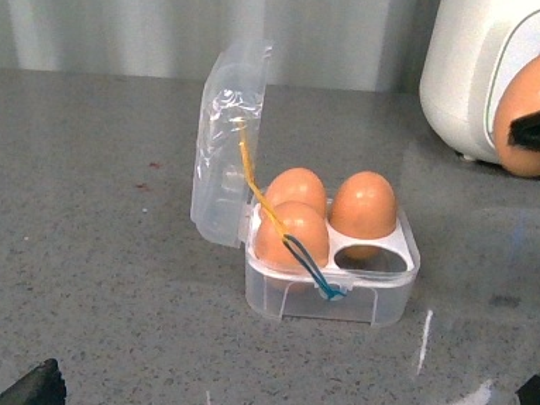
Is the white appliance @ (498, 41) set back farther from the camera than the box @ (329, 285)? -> yes
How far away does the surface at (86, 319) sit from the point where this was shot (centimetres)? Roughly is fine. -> The surface at (86, 319) lies at roughly 31 centimetres from the camera.
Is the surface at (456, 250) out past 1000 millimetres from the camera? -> no
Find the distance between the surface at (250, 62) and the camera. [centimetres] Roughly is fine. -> From the lens, the surface at (250, 62) is about 29 centimetres away.
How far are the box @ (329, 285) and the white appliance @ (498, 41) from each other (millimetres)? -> The direct distance between the box @ (329, 285) and the white appliance @ (498, 41) works out to 298 millimetres.
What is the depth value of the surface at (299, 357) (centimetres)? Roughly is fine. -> The surface at (299, 357) lies at roughly 29 centimetres from the camera.
